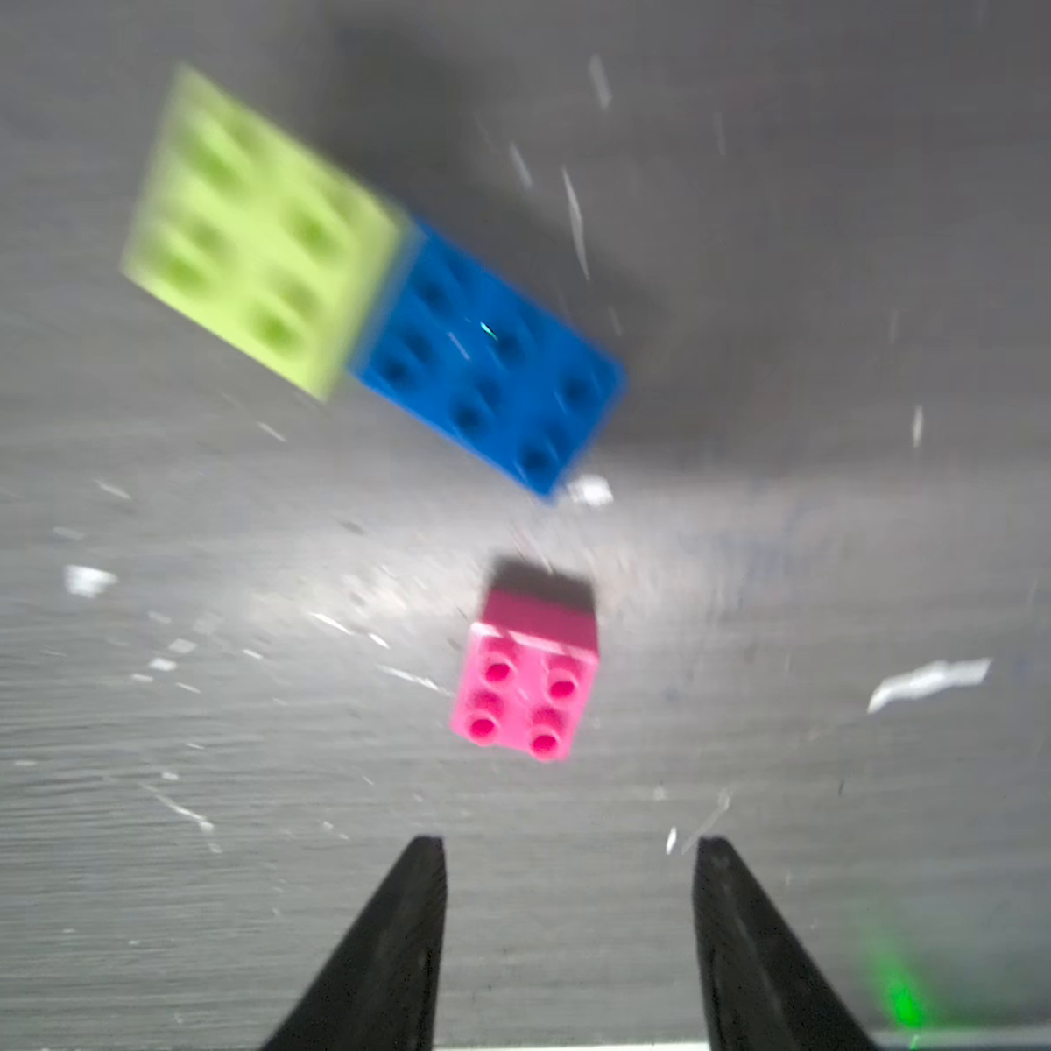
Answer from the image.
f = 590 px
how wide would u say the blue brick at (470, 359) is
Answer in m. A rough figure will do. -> 0.03 m
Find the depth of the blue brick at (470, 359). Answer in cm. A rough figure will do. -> 12 cm
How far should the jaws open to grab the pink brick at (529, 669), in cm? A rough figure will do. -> 3 cm
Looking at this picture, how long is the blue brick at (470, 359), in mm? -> 46 mm
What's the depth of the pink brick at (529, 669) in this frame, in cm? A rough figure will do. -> 14 cm
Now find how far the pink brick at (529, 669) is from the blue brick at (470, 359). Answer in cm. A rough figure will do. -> 7 cm
